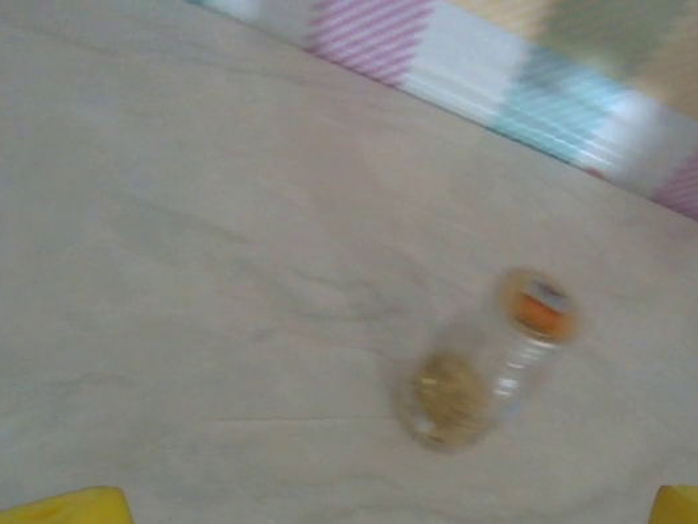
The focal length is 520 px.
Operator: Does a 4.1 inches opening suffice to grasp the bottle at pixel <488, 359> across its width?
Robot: yes
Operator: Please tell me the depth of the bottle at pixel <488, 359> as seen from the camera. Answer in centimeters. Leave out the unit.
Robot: 20.7
